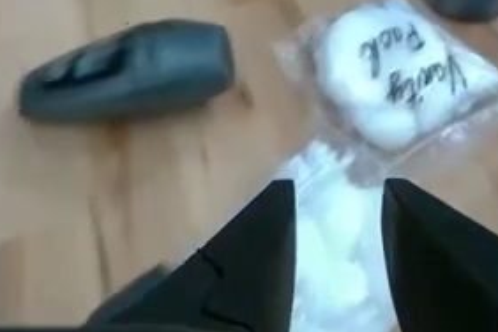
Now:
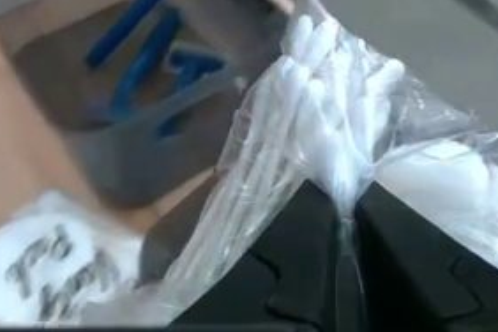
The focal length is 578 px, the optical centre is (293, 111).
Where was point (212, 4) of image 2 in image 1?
out of view
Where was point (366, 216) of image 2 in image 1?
on the gripper
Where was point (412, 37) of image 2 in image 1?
out of view
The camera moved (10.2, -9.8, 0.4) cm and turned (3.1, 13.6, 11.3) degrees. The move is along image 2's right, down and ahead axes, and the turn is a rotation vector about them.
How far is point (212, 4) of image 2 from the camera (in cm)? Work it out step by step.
Match in image 1: out of view, so can't triangulate
Estimated depth ≈ 44.6 cm
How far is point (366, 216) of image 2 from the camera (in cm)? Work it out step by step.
Match in image 1: it moves with the camera, so can't triangulate
Estimated depth ≈ 8.8 cm
